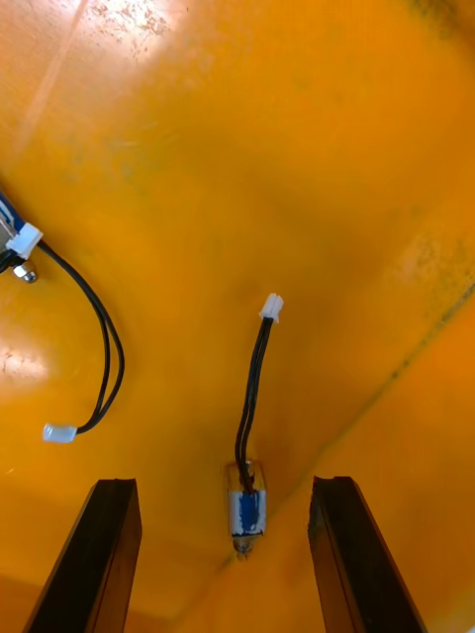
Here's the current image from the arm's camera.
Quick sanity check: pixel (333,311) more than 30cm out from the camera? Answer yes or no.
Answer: No
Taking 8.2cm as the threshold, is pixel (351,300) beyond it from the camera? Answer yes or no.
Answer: Yes
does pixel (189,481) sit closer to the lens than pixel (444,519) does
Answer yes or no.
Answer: No
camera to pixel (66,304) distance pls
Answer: Depth: 12.7cm.
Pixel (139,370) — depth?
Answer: Looks like 13.9cm.
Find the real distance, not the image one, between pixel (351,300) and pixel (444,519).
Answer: My estimate is 7.4cm.
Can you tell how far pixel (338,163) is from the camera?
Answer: 12.0cm.
